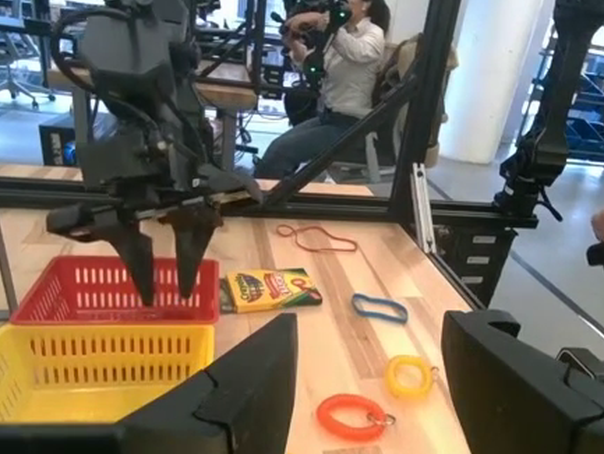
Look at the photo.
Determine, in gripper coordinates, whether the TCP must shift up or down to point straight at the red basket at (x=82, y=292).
down
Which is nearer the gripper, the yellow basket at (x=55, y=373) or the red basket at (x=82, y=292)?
the yellow basket
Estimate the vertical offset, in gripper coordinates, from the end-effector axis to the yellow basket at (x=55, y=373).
6.0 inches down
